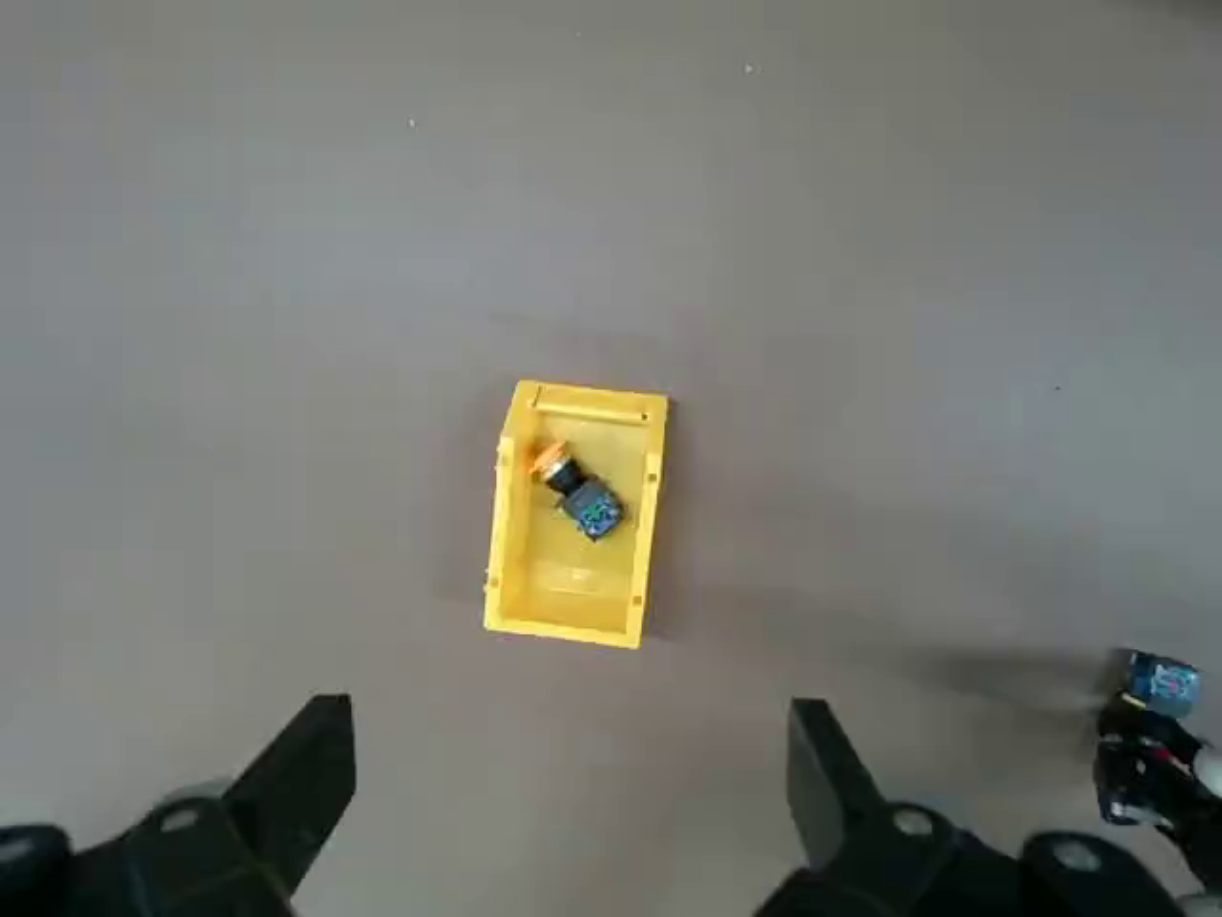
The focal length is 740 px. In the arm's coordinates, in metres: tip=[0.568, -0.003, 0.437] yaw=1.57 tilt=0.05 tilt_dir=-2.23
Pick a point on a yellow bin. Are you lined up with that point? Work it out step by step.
Yellow bin: pixel (505, 556)
Spot straight below the gripper: (636, 481)
Error right in the image ≈ -0.093 m
Error up in the image ≈ -0.049 m
Image right, in the arm's axes = (cos(yaw), sin(yaw)) = (cos(1.57), sin(1.57)) = (0.001, 1.000)
Image up, in the arm's axes = (-sin(yaw), cos(yaw)) = (-1.000, 0.001)
Move = error right × image right + error up × image up = -0.093 × (0.001, 1.000) + (-0.049) × (-1.000, 0.001) = (0.049, -0.093) m
New position = tip + move = (0.568, -0.003) + (0.049, -0.093) = (0.617, -0.096) m
Length of the move = √(0.049² + (-0.093)²) = 0.105 m
Lined up (within 0.02 m)? 0.105 ≥ 0.02, so no
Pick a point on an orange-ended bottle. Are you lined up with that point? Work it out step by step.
Orange-ended bottle: pixel (573, 490)
Spot straight below the gripper: (636, 481)
Error right in the image ≈ -0.048 m
Error up in the image ≈ -0.005 m
Image right, in the arm's axes = (cos(yaw), sin(yaw)) = (cos(1.57), sin(1.57)) = (0.001, 1.000)
Image up, in the arm's axes = (-sin(yaw), cos(yaw)) = (-1.000, 0.001)
Move = error right × image right + error up × image up = -0.048 × (0.001, 1.000) + (-0.005) × (-1.000, 0.001) = (0.005, -0.048) m
New position = tip + move = (0.568, -0.003) + (0.005, -0.048) = (0.573, -0.051) m
Length of the move = √(0.005² + (-0.048)²) = 0.048 m
Lined up (within 0.02 m)? 0.048 ≥ 0.02, so no
